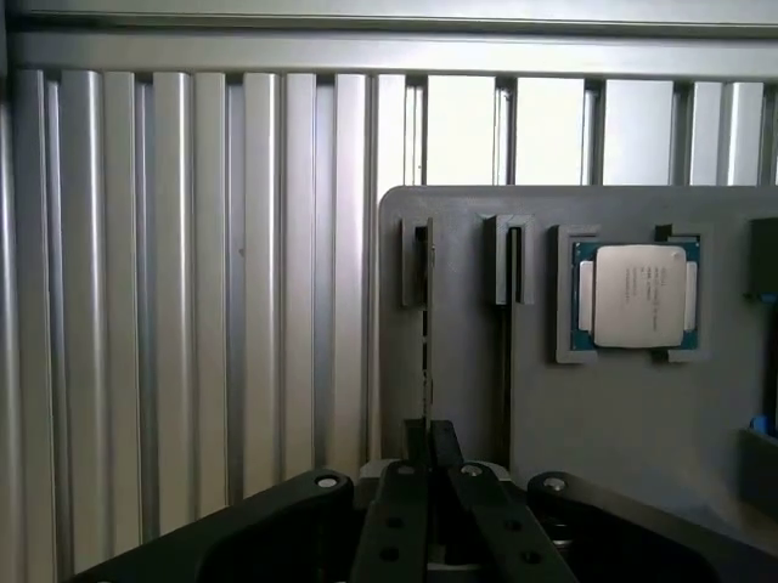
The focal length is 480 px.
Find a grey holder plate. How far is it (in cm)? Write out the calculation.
Pixel: (475, 363)
Endpoints: (381, 358), (762, 358)
Span in the image = 762 − 381 = 381 px
Actual span ≈ 17.0 cm
Depth = focal length × actual span ÷ span in the image = 480 × 17.0 ÷ 381 = 21.4 cm
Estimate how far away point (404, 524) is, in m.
0.085
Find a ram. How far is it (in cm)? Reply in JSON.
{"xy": [426, 327], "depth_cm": 20.9}
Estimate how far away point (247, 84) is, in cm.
21.0
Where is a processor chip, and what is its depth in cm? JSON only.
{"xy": [633, 296], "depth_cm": 19.5}
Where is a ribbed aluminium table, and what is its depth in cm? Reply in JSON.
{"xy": [182, 304], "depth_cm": 21.5}
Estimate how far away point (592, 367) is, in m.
0.210
